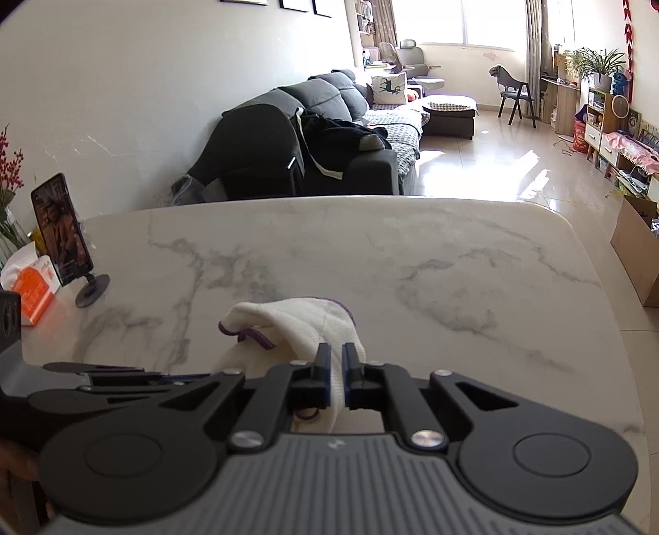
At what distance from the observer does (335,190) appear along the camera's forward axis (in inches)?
47.47

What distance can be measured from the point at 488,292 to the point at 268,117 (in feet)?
3.601

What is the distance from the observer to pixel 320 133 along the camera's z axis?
1228mm

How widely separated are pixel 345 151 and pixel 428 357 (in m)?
1.120

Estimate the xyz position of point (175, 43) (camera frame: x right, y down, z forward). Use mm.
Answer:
(-714, -1009, 899)

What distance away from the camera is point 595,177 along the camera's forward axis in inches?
81.26

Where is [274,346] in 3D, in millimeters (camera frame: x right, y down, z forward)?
(-41, 45, 188)

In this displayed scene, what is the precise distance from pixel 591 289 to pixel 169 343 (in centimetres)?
48.8

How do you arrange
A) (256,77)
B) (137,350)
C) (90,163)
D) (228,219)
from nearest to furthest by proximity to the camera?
(137,350) < (228,219) < (90,163) < (256,77)

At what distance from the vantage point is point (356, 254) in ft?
1.236

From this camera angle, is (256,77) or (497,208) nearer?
(497,208)

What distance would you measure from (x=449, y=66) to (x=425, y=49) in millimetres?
467

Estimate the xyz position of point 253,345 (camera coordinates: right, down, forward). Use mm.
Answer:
(-57, 46, 194)

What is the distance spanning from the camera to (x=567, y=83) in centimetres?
272.5

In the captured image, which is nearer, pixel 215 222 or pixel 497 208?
pixel 497 208

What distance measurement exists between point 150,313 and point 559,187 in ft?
8.953

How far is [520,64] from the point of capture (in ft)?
10.741

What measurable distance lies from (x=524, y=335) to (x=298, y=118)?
1.245m

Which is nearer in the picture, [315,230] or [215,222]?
[315,230]

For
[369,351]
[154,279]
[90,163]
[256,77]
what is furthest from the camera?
[256,77]

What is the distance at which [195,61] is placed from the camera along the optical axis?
1052 mm

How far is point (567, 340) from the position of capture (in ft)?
0.753

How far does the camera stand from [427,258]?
350 millimetres
